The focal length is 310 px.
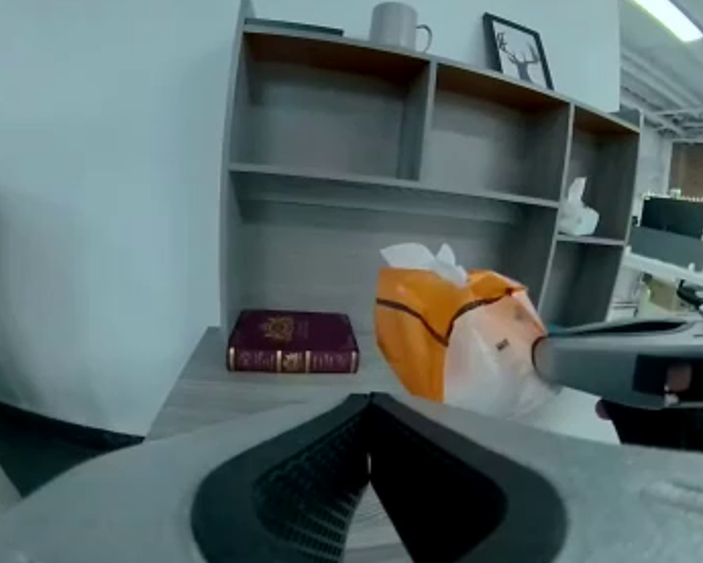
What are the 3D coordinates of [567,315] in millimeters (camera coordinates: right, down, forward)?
(612, 110, 761)

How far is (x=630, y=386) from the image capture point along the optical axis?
4.32 inches

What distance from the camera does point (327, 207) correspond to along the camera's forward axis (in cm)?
58.9

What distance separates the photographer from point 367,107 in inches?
21.25

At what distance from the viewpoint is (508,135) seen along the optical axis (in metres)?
0.587

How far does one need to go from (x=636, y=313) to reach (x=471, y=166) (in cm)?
327.5

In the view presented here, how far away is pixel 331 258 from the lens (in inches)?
24.59

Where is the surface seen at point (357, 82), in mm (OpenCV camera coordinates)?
(7, -383, 521)

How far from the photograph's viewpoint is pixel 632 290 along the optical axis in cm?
237.6

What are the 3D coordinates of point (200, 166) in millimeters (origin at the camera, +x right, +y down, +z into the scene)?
(-291, -213, 534)

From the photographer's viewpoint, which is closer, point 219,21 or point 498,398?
point 498,398

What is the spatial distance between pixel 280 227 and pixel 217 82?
1.005 ft

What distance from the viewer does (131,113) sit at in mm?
480

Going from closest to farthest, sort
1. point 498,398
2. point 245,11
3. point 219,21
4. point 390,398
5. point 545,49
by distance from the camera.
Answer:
point 390,398, point 498,398, point 245,11, point 219,21, point 545,49

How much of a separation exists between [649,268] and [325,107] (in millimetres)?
2958

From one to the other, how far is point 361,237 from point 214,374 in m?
0.371

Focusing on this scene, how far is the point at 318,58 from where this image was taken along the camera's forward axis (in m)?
0.453

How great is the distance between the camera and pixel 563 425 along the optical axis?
1.355 ft

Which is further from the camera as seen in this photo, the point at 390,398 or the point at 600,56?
the point at 600,56

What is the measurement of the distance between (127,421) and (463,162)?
1.027 meters

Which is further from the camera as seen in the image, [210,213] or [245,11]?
[210,213]

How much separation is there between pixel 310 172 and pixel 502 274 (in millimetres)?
514

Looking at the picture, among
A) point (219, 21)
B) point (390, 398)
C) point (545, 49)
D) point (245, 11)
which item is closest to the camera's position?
point (390, 398)
